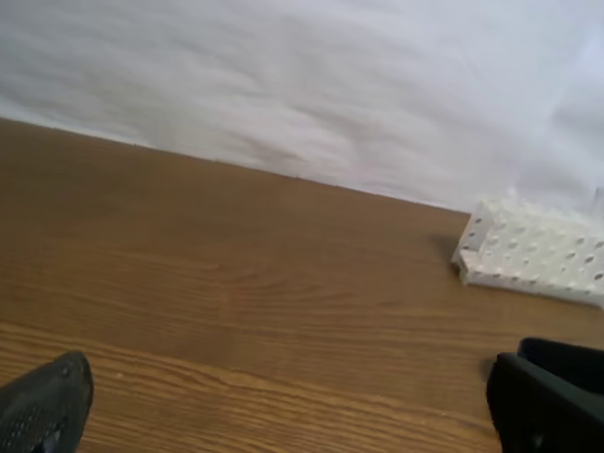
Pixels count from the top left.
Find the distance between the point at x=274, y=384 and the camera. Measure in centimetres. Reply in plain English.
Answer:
From where the picture was taken, the point at x=274, y=384 is about 30.3 centimeters away.
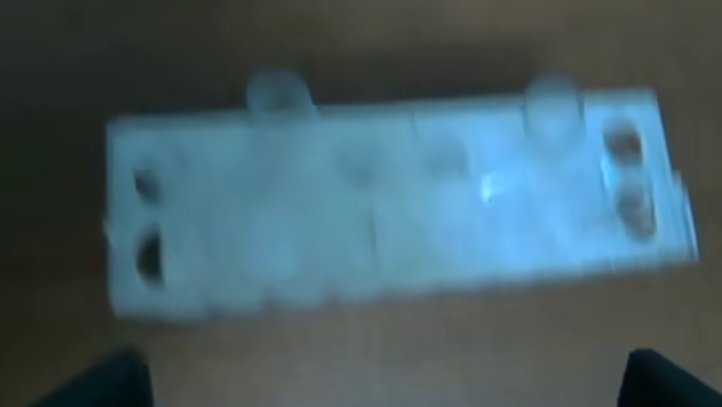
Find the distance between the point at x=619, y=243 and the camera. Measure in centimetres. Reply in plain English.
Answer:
From where the picture was taken, the point at x=619, y=243 is about 21.4 centimeters away.
